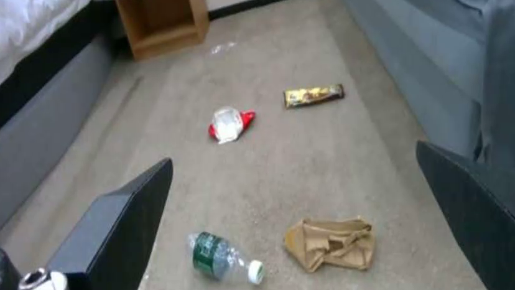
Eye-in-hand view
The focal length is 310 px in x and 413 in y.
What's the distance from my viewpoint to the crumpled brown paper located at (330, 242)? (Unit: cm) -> 59.9 cm
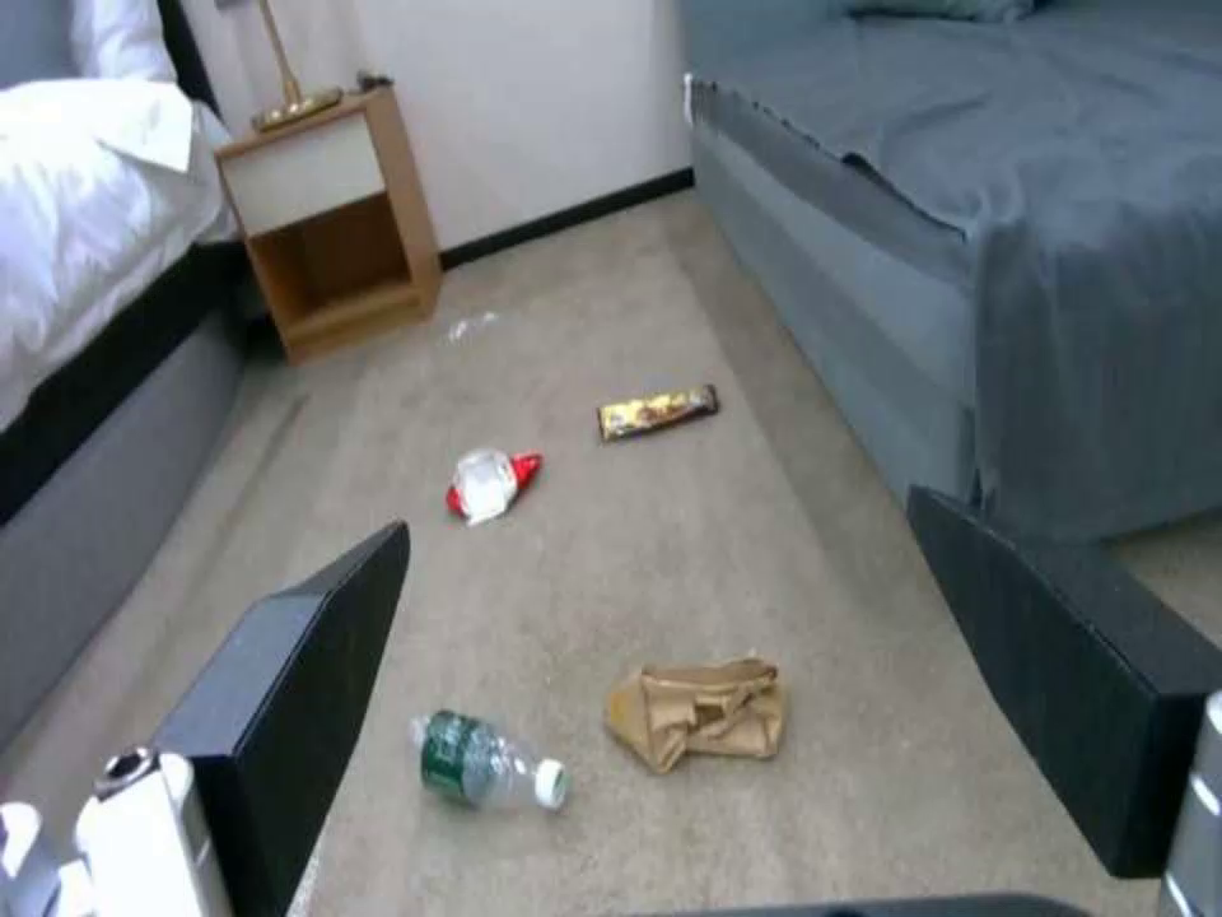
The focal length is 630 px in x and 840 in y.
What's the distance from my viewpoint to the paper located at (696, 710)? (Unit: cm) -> 61.1 cm
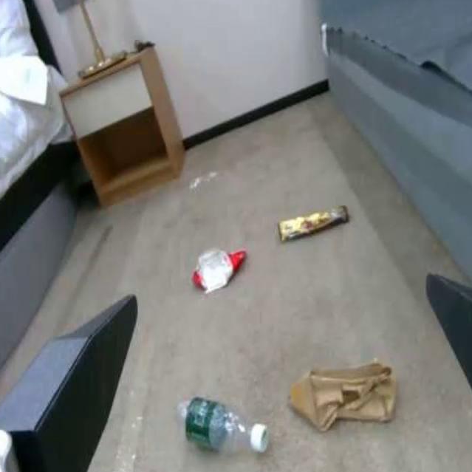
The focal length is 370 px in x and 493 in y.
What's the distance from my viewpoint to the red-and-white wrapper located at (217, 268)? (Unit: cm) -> 101.7 cm
